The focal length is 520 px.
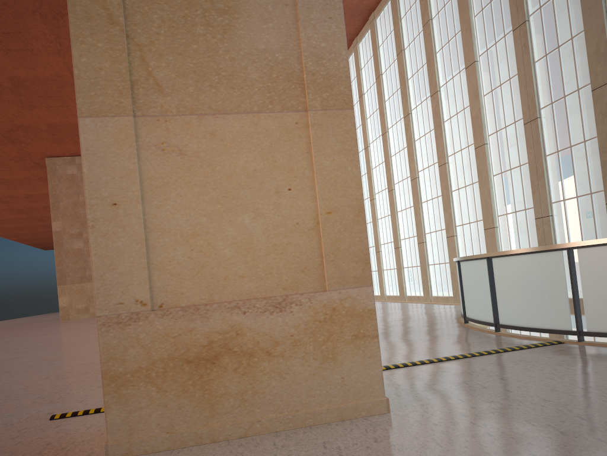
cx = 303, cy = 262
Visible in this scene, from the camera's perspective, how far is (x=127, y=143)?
5.53 metres

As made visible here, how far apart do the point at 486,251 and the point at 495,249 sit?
0.96 metres

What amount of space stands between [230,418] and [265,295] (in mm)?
1370

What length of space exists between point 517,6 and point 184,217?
1840cm

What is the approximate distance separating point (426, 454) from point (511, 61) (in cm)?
1919

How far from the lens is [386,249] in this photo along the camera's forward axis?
33791 mm

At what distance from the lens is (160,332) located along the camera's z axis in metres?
5.50

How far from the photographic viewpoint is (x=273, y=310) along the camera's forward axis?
5.78 metres

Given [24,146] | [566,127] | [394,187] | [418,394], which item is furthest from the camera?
[24,146]

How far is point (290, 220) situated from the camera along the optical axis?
5910 millimetres

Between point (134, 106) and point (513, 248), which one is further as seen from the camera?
point (513, 248)

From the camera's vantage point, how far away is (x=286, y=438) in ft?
17.8

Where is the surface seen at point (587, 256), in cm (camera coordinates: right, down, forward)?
(485, -11, 894)

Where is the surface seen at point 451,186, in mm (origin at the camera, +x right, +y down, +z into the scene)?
(7055, -3634, 25022)

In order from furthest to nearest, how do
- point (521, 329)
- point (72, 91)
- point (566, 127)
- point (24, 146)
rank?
point (24, 146) > point (72, 91) > point (566, 127) > point (521, 329)

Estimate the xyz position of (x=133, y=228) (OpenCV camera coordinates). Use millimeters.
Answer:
(-1787, -351, 5499)

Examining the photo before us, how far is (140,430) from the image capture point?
541 cm

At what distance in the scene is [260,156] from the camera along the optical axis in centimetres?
587

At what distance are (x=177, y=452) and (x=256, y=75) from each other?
13.6ft

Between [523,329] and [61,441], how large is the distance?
8.49 meters

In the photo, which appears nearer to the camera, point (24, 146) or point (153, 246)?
point (153, 246)

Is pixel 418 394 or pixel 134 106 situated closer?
pixel 134 106

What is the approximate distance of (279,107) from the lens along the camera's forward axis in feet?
19.5
